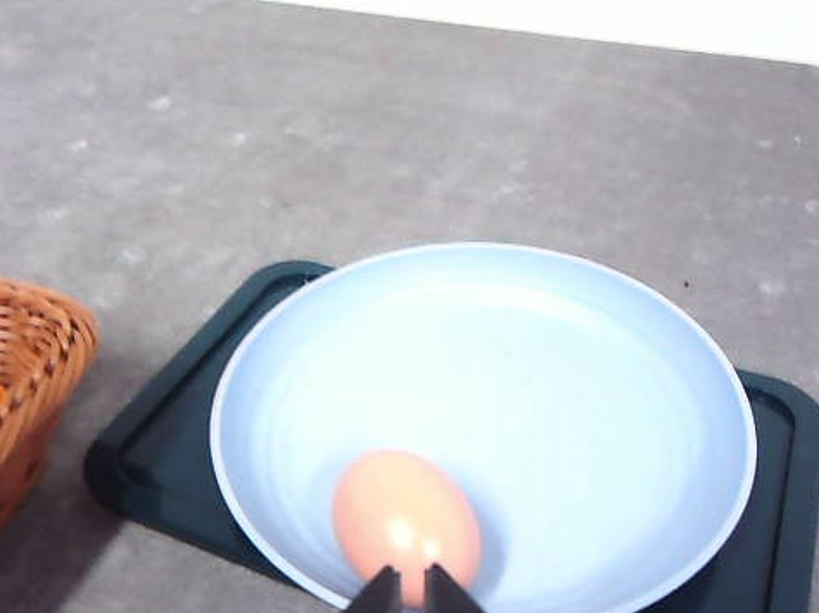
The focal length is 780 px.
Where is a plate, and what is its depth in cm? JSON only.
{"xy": [579, 406], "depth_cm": 31.8}
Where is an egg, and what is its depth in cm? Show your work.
Position in the image: (403, 515)
Edges: (344, 551), (468, 498)
Apparent size = √((468 - 344)² + (551 - 498)²) = 135 px
Real size ≈ 4.4 cm
Depth = focal length × real size / apparent size = 780 × 4.4 / 135 = 25.4 cm
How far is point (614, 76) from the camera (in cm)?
55.3
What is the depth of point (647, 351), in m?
0.324
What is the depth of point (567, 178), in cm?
46.0
